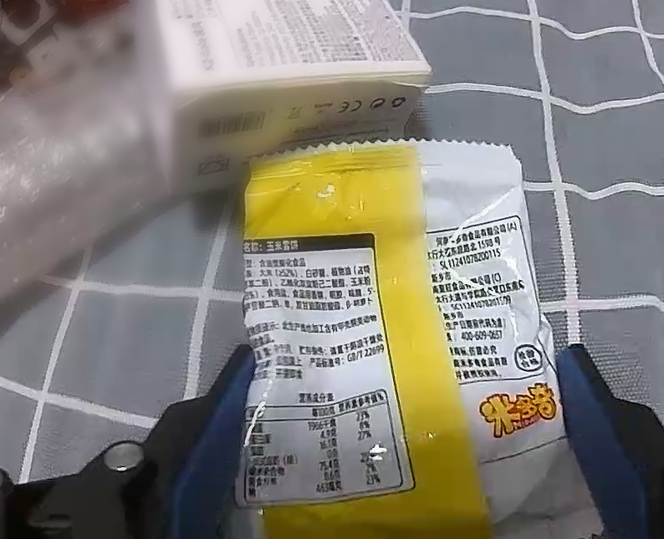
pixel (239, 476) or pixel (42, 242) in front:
Pixel (239, 476)
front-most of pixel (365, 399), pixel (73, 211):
Pixel (365, 399)
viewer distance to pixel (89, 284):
5.8 inches
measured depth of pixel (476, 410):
3.9 inches
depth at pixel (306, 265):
4.5 inches
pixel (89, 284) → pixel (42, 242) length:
0.8 inches
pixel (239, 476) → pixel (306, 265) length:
1.9 inches
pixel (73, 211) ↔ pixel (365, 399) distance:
4.0 inches
